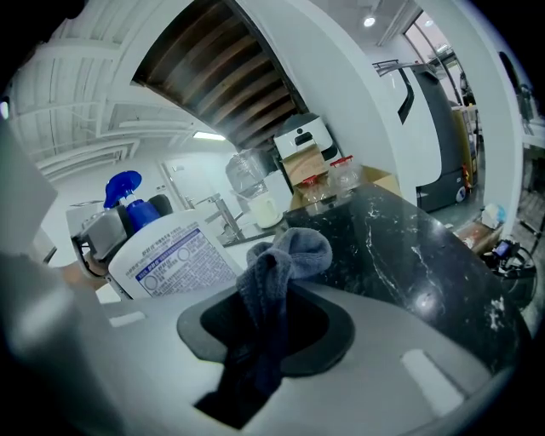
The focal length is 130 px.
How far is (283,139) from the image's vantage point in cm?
112.4

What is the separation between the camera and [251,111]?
1592mm

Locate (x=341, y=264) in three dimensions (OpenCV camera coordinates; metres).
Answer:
(0.092, 0.065, 0.149)

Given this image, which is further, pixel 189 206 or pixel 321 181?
pixel 189 206

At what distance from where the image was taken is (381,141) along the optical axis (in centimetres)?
43.4

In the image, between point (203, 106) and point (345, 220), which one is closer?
point (345, 220)

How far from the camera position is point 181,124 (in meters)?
1.87

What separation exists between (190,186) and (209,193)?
49.3 centimetres

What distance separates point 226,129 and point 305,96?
129.9 cm

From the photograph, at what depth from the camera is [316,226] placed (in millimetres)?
263

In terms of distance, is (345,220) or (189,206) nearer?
(345,220)

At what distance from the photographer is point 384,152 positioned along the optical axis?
452mm

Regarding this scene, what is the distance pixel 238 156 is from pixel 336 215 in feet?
4.70

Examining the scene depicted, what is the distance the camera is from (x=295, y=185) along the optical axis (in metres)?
1.00

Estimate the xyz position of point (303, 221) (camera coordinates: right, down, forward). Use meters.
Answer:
(0.082, 0.019, 0.311)

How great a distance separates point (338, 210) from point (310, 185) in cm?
70.7

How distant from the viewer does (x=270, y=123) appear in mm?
1874

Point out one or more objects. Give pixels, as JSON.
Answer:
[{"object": "grey-blue cloth", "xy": [284, 256]}]
